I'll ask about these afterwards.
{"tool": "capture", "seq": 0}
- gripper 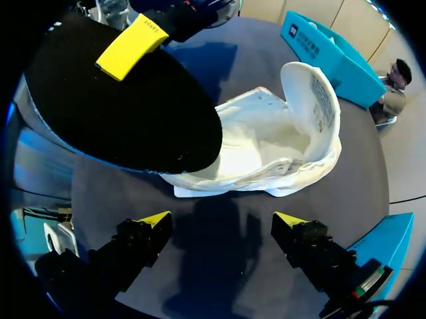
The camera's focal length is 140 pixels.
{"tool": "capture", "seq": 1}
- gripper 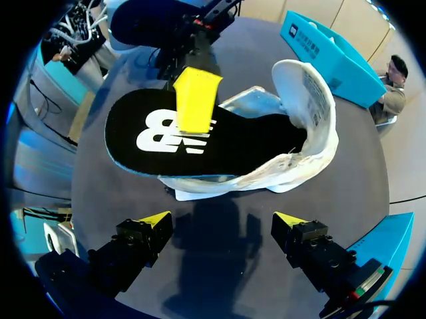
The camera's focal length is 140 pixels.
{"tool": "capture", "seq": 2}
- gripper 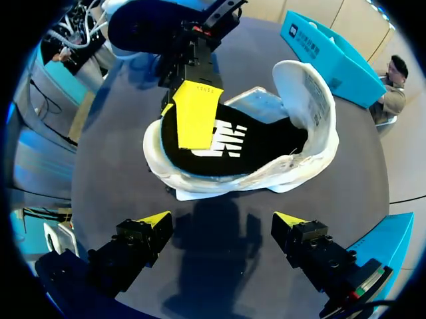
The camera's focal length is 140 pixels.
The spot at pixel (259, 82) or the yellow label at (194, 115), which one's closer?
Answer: The yellow label at (194, 115)
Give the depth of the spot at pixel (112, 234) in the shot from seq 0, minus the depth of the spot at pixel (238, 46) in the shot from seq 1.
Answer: -13.1 centimeters
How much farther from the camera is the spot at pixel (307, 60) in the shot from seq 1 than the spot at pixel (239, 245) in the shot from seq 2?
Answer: 8.8 centimeters
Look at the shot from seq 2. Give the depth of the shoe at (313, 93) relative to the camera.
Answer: 7.5 centimeters
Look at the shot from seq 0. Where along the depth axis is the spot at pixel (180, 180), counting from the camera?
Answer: 12.1 centimeters
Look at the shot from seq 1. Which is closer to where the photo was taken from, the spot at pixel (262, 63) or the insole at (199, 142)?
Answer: The insole at (199, 142)
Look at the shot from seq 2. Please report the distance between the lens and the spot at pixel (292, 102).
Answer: 11.2 centimeters
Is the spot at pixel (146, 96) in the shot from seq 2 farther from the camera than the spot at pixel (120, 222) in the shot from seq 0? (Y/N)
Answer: Y
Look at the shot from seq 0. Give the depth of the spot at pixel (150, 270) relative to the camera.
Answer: 16.4 centimeters
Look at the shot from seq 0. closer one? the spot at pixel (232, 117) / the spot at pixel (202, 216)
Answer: The spot at pixel (232, 117)
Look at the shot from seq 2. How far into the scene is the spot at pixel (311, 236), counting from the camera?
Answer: 6.2 centimeters
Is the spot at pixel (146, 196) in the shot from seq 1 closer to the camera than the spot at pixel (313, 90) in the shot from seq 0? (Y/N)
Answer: N
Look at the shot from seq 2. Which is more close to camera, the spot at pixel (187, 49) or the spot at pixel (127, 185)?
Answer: The spot at pixel (187, 49)
